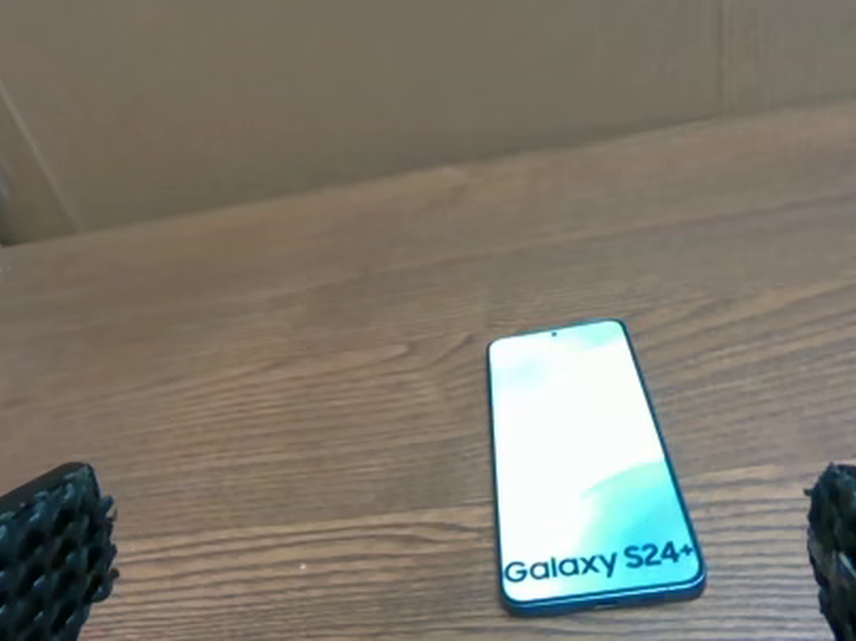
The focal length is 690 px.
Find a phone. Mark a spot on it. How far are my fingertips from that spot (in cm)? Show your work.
Where the fingertips would meet: pixel (437, 503), depth ≈ 9.5 cm
Phone: pixel (597, 544), depth ≈ 25.6 cm
Forward = object depth - fingertip depth = 25.6 - 9.5 = 16.1 cm
Right of the fingertips ≈ 5.8 cm
Down from the fingertips ≈ 7.2 cm
Distance = sqrt(forward^2 + right^2 + down^2) = sqrt(16.1^2 + 5.8^2 + 7.2^2) = 18.6 cm
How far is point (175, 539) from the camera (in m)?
0.318
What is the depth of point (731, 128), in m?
0.554
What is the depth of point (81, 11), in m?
0.592
